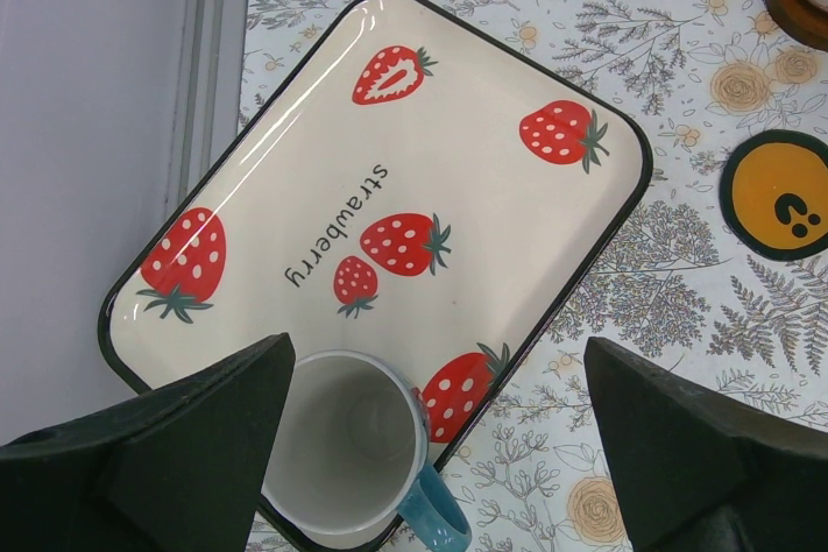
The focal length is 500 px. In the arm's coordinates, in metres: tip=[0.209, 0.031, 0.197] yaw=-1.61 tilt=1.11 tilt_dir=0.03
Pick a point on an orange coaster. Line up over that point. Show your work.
Orange coaster: at (785, 185)
Spot straight below the gripper: (477, 378)
Gap right in the picture ≈ 0.207 m
Gap up in the picture ≈ 0.125 m
Picture right, in the arm's axes = (cos(yaw), sin(yaw)) = (cos(-1.61), sin(-1.61)) = (-0.039, -0.999)
Picture up, in the arm's axes = (-sin(yaw), cos(yaw)) = (0.999, -0.039)
Move = gap right * picture right + gap up * picture up = 0.207 * (-0.039, -0.999) + 0.125 * (0.999, -0.039) = (0.117, -0.212) m
Goal = tip + move = (0.209, 0.031) + (0.117, -0.212) = (0.326, -0.181) m
Length of the move = sqrt(0.117^2 + (-0.212)^2) = 0.242 m
Lined up before moving (within 0.02 m)? 0.242 >= 0.02, so no
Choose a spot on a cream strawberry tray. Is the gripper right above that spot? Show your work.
Cream strawberry tray: at (398, 220)
Spot straight below the gripper: (477, 378)
Gap right in the picture ≈ -0.055 m
Gap up in the picture ≈ 0.111 m
Picture right, in the arm's axes = (cos(yaw), sin(yaw)) = (cos(-1.61), sin(-1.61)) = (-0.039, -0.999)
Picture up, in the arm's axes = (-sin(yaw), cos(yaw)) = (0.999, -0.039)
Move = gap right * picture right + gap up * picture up = -0.055 * (-0.039, -0.999) + 0.111 * (0.999, -0.039) = (0.113, 0.051) m
Goal = tip + move = (0.209, 0.031) + (0.113, 0.051) = (0.322, 0.082) m
Length of the move = sqrt(0.113^2 + 0.051^2) = 0.124 m
Lined up (within 0.02 m)? 0.124 >= 0.02, so no
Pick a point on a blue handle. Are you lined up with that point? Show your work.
Blue handle: at (429, 509)
Spot straight below the gripper: (477, 378)
Gap right in the picture ≈ -0.018 m
Gap up in the picture ≈ -0.065 m
Picture right, in the arm's axes = (cos(yaw), sin(yaw)) = (cos(-1.61), sin(-1.61)) = (-0.039, -0.999)
Picture up, in the arm's axes = (-sin(yaw), cos(yaw)) = (0.999, -0.039)
Move = gap right * picture right + gap up * picture up = -0.018 * (-0.039, -0.999) + (-0.065) * (0.999, -0.039) = (-0.064, 0.021) m
Goal = tip + move = (0.209, 0.031) + (-0.064, 0.021) = (0.145, 0.052) m
Length of the move = sqrt((-0.064)^2 + 0.021^2) = 0.067 m
Lined up (within 0.02 m)? 0.067 >= 0.02, so no
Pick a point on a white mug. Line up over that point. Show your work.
White mug: at (349, 472)
Spot straight below the gripper: (477, 378)
Gap right in the picture ≈ -0.074 m
Gap up in the picture ≈ -0.056 m
Picture right, in the arm's axes = (cos(yaw), sin(yaw)) = (cos(-1.61), sin(-1.61)) = (-0.039, -0.999)
Picture up, in the arm's axes = (-sin(yaw), cos(yaw)) = (0.999, -0.039)
Move = gap right * picture right + gap up * picture up = -0.074 * (-0.039, -0.999) + (-0.056) * (0.999, -0.039) = (-0.053, 0.076) m
Goal = tip + move = (0.209, 0.031) + (-0.053, 0.076) = (0.156, 0.107) m
Length of the move = sqrt((-0.053)^2 + 0.076^2) = 0.093 m
Lined up before moving (within 0.02 m)? 0.093 >= 0.02, so no
